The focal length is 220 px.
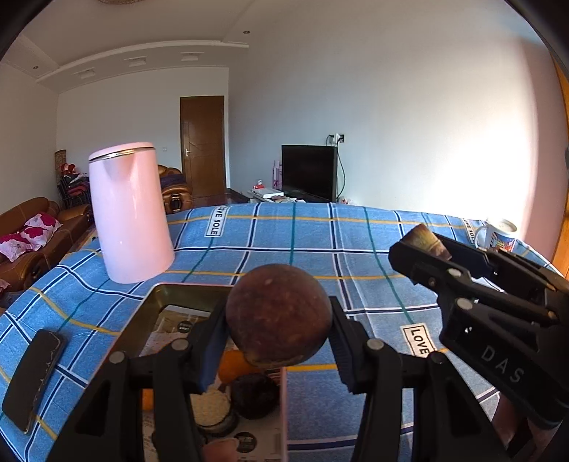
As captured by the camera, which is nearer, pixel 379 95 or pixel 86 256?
pixel 86 256

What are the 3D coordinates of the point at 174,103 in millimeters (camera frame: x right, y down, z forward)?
(-2010, -2415, 3296)

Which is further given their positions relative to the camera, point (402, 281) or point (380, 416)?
point (402, 281)

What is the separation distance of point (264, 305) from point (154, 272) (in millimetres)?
311

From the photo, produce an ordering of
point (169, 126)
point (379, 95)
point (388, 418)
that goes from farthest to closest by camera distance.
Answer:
point (169, 126), point (379, 95), point (388, 418)

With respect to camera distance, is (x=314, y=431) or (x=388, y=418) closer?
(x=388, y=418)

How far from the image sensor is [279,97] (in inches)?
91.14

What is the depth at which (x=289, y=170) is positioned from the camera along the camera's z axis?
2.110 meters

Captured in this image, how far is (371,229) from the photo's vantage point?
0.432 meters

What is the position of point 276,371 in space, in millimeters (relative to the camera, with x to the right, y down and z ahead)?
(-6, 124, 169)

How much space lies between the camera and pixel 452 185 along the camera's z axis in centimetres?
98.9

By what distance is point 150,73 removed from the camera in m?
2.793

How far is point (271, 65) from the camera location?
2288 mm

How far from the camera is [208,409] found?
10.9 cm

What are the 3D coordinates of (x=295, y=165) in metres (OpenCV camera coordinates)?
(0.105, -0.616, 2.016)

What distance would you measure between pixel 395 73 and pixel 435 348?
1.592m

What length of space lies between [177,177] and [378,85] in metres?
3.089

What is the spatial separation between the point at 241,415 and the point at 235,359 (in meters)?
0.047

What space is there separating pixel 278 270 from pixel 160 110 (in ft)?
14.577

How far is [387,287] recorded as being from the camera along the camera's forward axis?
0.971 ft

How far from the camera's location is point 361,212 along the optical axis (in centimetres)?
45.8

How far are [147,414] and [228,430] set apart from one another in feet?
0.231

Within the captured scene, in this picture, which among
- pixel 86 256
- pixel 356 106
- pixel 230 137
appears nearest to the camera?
pixel 86 256
